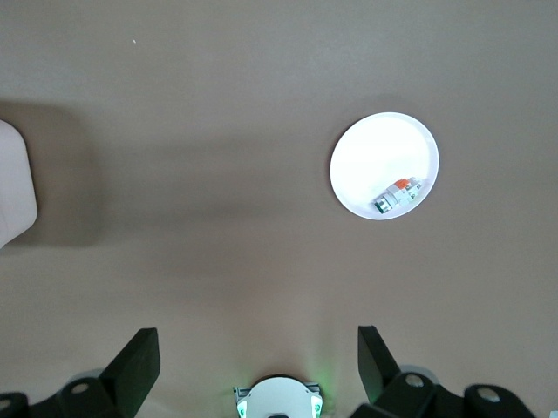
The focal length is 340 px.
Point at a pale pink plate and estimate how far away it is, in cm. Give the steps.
Position in the image: (370, 153)
Opposite edges: (330, 166), (438, 166)
Apparent size = 438 - 330 = 108 px
True size: about 18.7 cm
Distance = focal length * true size / apparent size = 340 * 18.7 / 108 = 58.9 cm
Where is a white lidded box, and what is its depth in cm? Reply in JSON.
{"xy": [13, 187], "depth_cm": 52.0}
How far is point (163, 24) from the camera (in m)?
0.51
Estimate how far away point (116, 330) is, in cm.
68.7
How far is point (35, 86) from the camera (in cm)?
53.4
